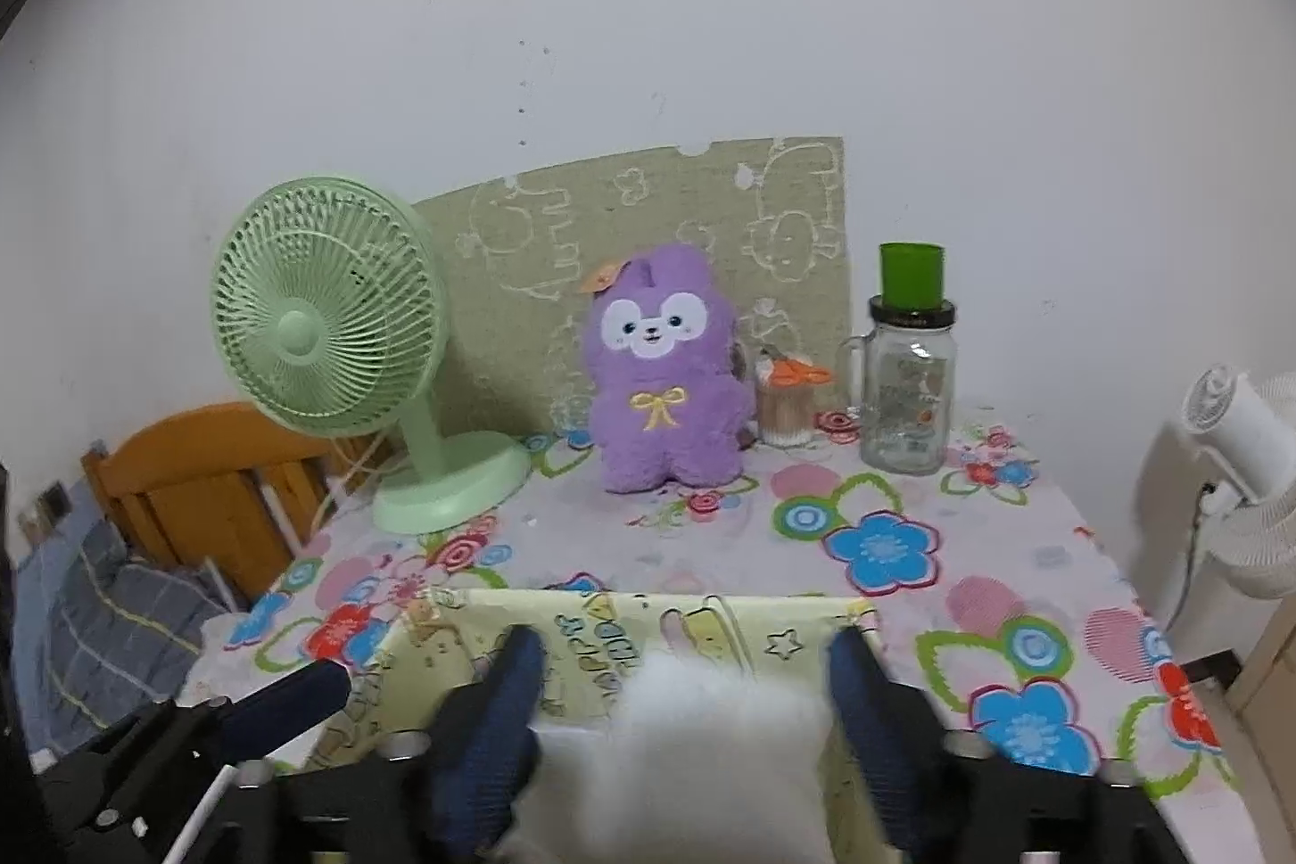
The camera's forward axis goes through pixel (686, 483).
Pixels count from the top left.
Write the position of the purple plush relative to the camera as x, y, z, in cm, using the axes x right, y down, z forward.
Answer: (-1.1, -6.8, 43.5)
